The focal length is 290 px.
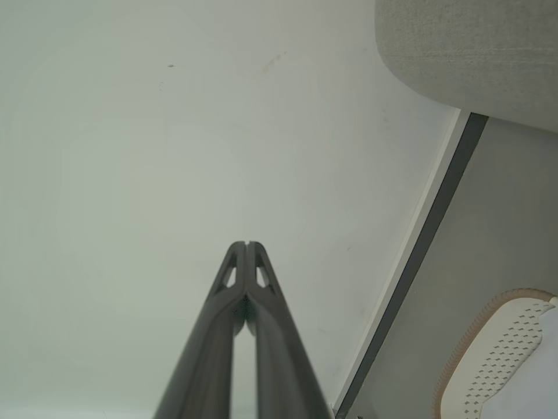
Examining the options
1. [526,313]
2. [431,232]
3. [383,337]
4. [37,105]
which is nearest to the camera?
[526,313]

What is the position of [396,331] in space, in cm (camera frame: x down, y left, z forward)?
(34.3, -32.6, 79.9)

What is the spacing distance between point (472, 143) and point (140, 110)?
0.651 meters

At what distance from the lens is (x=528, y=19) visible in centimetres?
18.3

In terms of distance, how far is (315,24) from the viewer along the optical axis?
0.483 metres

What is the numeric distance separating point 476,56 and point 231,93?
0.367 metres

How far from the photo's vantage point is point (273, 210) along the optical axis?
61.1 centimetres

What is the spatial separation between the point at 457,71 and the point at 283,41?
0.308m

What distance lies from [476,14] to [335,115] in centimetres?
33.7

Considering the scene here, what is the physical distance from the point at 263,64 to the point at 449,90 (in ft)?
0.983

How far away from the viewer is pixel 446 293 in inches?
25.66

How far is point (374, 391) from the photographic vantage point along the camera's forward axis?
0.859 m

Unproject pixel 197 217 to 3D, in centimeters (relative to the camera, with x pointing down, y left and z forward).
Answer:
(1.7, 17.7, 58.8)

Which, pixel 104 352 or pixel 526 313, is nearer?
pixel 526 313

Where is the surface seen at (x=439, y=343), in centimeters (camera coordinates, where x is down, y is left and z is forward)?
(30.6, -36.6, 65.3)

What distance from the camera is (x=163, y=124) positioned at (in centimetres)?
50.1

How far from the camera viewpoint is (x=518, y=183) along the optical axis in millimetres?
529

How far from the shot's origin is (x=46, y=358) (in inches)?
26.76

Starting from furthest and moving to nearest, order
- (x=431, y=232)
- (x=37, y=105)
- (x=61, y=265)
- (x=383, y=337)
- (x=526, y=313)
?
(x=383, y=337) → (x=431, y=232) → (x=61, y=265) → (x=37, y=105) → (x=526, y=313)

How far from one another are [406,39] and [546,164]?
36.6 cm

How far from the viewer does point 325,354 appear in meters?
0.844

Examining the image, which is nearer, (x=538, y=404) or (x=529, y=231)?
(x=538, y=404)

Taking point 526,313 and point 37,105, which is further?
point 37,105
